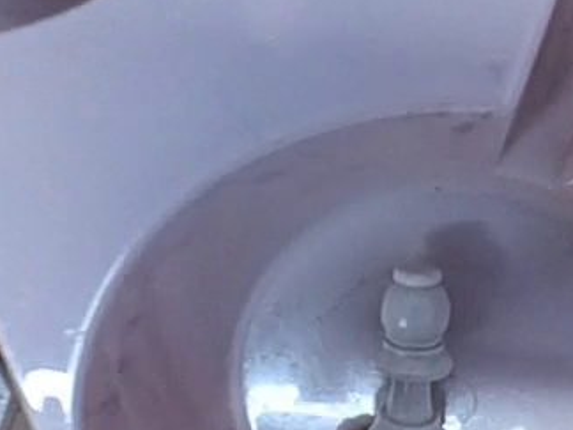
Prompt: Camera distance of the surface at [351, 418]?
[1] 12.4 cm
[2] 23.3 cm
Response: [1] 12.4 cm

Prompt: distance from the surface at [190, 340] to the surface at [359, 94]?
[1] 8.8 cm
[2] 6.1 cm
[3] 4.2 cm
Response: [2] 6.1 cm

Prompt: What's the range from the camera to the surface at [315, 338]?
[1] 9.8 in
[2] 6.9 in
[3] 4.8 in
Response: [3] 4.8 in

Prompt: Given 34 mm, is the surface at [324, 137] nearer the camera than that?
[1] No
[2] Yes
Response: [1] No

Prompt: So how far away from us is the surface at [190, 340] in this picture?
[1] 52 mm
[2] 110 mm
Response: [2] 110 mm

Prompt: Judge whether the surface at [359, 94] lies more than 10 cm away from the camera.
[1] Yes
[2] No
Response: [2] No

